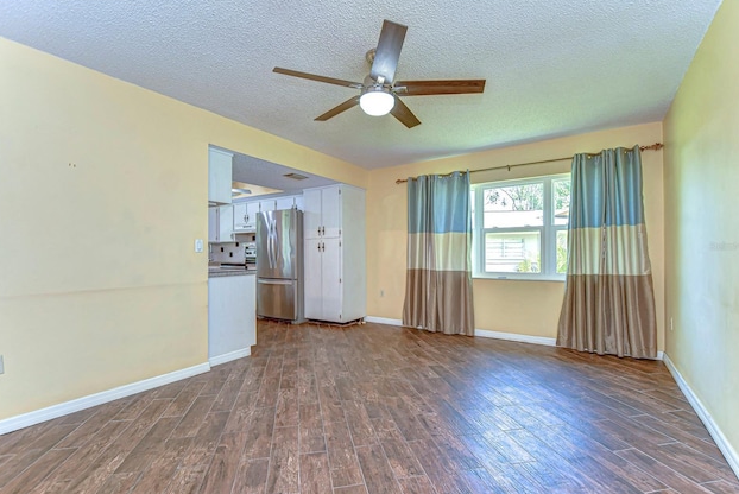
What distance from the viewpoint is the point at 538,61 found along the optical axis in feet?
7.57

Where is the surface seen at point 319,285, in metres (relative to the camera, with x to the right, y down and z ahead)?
(-0.78, 0.60, 5.20)

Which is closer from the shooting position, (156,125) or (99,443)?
(99,443)

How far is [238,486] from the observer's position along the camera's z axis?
159cm

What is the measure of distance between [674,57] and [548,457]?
2.74m

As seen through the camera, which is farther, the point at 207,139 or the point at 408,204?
the point at 408,204

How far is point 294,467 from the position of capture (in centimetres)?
173

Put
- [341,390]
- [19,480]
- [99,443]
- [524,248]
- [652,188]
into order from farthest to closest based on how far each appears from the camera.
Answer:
1. [524,248]
2. [652,188]
3. [341,390]
4. [99,443]
5. [19,480]

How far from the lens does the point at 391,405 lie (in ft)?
7.98

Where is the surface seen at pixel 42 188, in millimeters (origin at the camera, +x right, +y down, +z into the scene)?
(-2167, -390, 2222)

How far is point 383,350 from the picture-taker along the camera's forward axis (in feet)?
12.5

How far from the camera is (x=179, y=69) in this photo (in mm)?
2428

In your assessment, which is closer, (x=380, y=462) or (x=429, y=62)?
(x=380, y=462)

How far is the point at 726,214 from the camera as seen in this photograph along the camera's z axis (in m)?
1.81

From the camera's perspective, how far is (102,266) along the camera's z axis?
8.16ft

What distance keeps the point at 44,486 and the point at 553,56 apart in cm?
375

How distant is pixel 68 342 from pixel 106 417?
58cm

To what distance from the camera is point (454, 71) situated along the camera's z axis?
2.44 metres

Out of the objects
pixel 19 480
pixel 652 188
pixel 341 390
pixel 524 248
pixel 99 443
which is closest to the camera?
pixel 19 480

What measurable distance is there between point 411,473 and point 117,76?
10.9 feet

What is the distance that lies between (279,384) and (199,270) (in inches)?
50.2

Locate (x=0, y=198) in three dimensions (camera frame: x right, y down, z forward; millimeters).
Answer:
(-2267, -296, 2065)

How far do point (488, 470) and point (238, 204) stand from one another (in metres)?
5.97
